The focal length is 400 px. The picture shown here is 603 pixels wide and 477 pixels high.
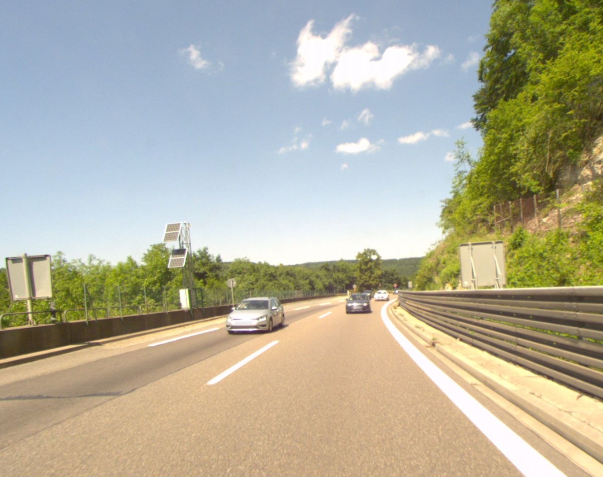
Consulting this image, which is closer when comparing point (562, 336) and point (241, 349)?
point (562, 336)

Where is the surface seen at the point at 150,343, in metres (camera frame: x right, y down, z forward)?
(-5.42, 3.88, 14.80)

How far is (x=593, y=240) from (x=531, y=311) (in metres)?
6.34

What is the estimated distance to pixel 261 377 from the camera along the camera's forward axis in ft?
25.9

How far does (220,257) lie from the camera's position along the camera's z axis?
59.1 metres

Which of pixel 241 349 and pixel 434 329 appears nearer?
pixel 241 349

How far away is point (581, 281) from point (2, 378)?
13.8m

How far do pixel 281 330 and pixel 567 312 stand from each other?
14.0 m

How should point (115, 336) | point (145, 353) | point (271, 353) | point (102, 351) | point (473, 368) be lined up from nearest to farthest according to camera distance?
point (473, 368) < point (271, 353) < point (145, 353) < point (102, 351) < point (115, 336)

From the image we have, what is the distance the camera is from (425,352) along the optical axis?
983 centimetres

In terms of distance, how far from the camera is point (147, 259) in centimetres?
3951

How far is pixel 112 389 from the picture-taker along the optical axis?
25.1 feet

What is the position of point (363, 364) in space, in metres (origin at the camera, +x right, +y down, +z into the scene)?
(1.41, 2.82, 8.58)

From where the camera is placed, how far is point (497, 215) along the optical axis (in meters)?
23.2

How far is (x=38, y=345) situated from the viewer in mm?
11774

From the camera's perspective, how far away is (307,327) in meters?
18.5

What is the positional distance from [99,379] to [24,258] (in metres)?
5.85

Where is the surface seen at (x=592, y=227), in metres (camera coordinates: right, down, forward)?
(9.25, -0.36, 11.99)

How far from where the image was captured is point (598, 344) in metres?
4.05

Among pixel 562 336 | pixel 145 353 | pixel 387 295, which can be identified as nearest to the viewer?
pixel 562 336

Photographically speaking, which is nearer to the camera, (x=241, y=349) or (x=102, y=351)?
(x=241, y=349)

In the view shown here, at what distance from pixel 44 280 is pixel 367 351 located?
9489 millimetres

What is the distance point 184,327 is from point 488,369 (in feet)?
55.3
